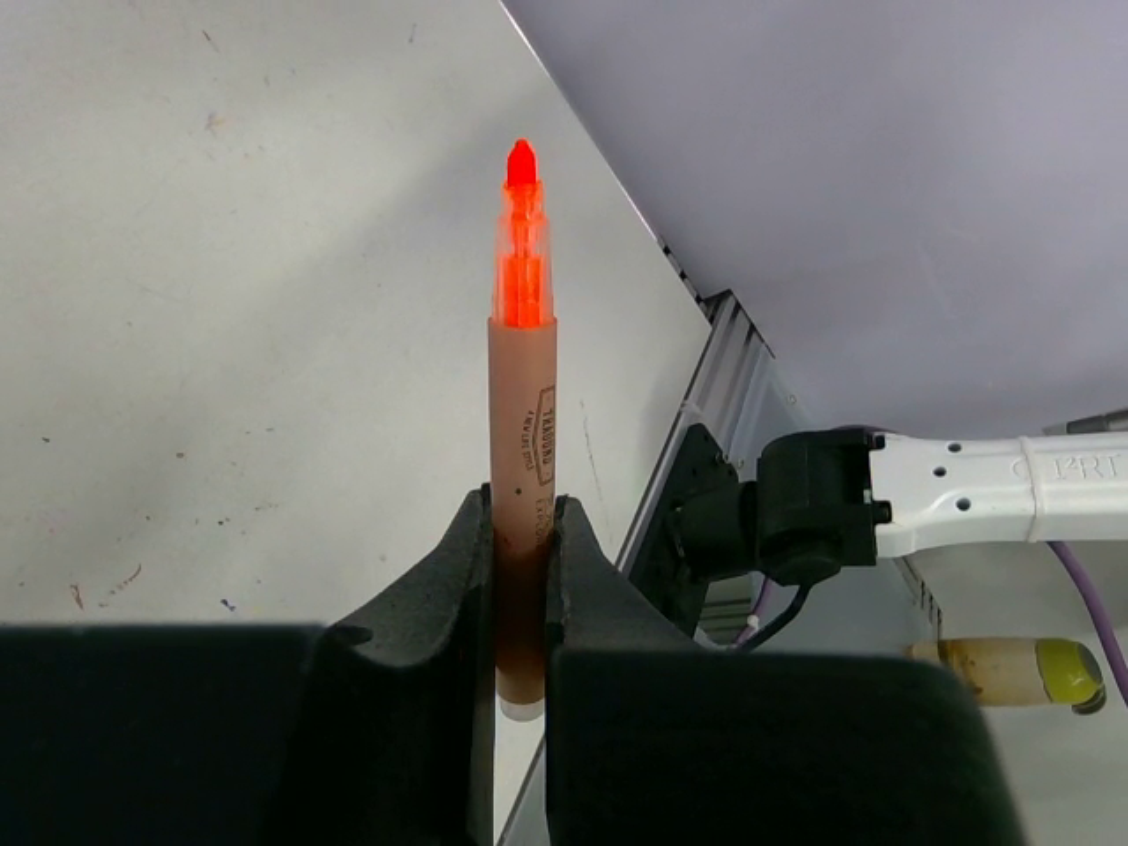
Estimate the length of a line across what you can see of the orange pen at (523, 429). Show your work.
Physical span ≈ 1.0 cm
Edge pixels: (490, 429), (554, 429)
Span in the image = 554 - 490 = 64 px
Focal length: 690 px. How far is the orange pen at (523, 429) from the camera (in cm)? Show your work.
Depth = focal length × physical span / span in the image = 690 × 1.0 / 64 = 10.8 cm
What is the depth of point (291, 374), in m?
0.324
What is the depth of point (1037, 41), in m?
0.477
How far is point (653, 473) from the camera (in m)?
0.522
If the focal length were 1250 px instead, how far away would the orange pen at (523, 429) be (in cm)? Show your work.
Depth = focal length × physical span / span in the image = 1250 × 1.0 / 64 = 19.5 cm
